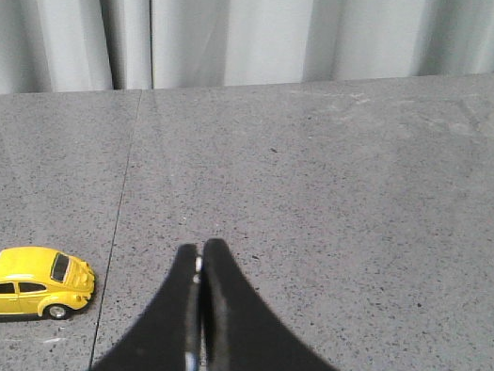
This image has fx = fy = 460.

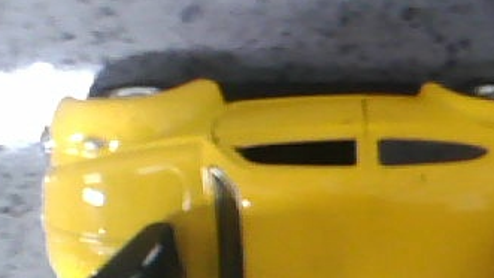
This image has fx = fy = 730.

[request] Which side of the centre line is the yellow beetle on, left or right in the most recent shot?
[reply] right
